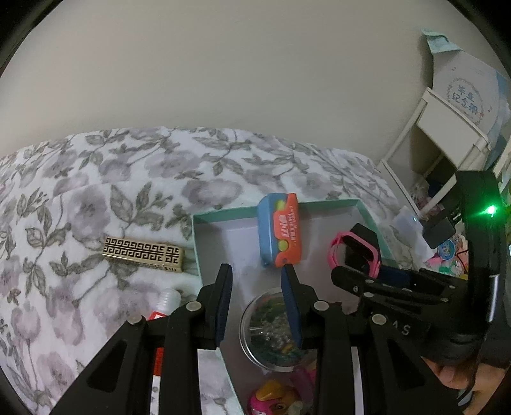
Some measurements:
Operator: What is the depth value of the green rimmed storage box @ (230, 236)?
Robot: 0.197m
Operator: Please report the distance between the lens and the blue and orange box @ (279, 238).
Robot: 0.176m
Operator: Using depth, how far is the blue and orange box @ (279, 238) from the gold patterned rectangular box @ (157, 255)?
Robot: 0.110m
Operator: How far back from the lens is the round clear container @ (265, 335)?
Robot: 0.126m
